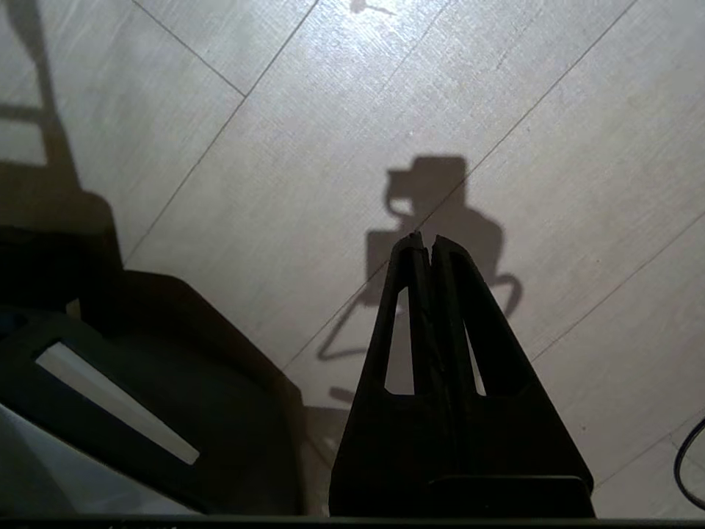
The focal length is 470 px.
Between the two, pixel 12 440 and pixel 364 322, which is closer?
pixel 12 440

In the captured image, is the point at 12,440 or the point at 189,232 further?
the point at 189,232

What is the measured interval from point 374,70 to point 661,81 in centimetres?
24.9

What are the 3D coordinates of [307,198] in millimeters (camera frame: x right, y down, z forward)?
(-42, -63, 459)

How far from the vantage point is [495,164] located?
1.407 feet

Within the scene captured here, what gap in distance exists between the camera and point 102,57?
42.9 centimetres

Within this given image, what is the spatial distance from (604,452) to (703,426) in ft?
0.39

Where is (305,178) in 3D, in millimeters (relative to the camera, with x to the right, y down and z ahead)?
(-43, -81, 451)

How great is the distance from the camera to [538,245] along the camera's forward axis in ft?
1.48

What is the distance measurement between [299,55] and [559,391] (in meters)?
0.44

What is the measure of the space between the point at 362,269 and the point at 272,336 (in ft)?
0.41

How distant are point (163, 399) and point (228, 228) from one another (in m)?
0.19

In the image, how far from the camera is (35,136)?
46.0 centimetres

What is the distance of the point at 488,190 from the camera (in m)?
0.44

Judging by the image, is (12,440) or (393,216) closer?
(12,440)

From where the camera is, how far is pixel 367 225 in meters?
0.46

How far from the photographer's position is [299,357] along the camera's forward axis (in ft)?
1.72

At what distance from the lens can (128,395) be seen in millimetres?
316

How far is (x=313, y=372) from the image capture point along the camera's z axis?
1.732ft

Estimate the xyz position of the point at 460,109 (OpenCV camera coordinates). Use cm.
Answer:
(9.6, -13.7, 41.5)

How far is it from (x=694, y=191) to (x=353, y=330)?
0.36m
